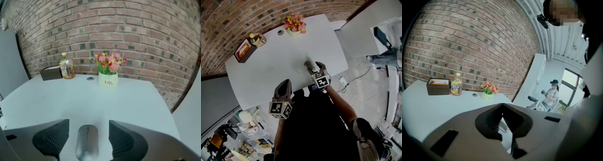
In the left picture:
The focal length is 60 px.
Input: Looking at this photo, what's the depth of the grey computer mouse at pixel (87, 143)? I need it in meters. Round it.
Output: 0.12 m
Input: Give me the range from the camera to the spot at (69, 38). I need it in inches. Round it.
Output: 18 in
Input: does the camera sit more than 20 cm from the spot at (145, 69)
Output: yes
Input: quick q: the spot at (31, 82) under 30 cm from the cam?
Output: no
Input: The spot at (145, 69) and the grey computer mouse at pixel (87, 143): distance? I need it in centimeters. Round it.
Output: 59 cm
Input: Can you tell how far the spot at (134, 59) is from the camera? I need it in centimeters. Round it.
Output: 47 cm
